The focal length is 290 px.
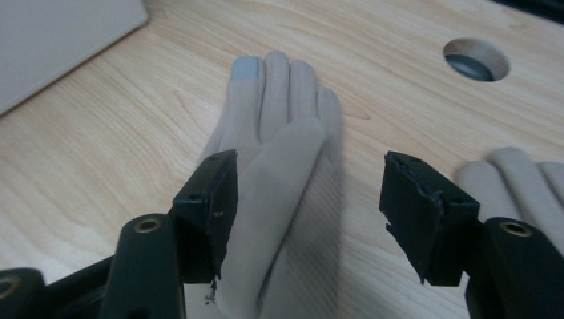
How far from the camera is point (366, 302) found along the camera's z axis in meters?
0.139

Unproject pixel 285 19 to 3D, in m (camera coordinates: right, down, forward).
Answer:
(0.003, -0.120, 0.246)

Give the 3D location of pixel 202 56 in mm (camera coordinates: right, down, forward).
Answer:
(-60, -79, 222)

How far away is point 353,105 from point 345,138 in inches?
1.15

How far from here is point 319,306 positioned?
0.134 m

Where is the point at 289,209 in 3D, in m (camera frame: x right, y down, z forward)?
(0.004, 0.024, 0.138)

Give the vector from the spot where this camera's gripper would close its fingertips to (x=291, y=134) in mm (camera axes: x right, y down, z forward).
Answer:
(-3, -20, 50)

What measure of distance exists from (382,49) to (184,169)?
17.7 cm

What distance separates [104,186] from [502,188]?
22.5 centimetres

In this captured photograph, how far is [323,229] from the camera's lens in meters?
0.150

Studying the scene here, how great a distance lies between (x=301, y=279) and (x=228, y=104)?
0.118 metres

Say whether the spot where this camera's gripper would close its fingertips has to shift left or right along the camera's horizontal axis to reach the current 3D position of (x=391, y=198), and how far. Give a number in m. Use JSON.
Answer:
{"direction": "right", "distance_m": 0.026}

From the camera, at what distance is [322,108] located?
19.2 centimetres

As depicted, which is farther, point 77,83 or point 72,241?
point 77,83

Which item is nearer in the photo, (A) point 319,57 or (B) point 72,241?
(B) point 72,241

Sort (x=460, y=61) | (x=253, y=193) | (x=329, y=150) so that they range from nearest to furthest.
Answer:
(x=253, y=193) < (x=329, y=150) < (x=460, y=61)

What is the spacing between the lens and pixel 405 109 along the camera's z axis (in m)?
0.200

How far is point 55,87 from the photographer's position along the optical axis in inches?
7.99

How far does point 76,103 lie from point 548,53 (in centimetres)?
35.9

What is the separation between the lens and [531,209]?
5.76 inches

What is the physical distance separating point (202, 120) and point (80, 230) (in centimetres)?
9.3

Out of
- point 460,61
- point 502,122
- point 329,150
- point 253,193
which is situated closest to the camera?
point 253,193

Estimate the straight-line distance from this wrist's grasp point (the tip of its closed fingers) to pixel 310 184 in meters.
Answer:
0.045

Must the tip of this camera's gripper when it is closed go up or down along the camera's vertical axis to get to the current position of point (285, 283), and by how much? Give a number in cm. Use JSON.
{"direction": "down", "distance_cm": 4.8}

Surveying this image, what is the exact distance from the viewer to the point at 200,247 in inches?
2.72

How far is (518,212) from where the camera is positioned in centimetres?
15.1

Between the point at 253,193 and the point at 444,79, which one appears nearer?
the point at 253,193
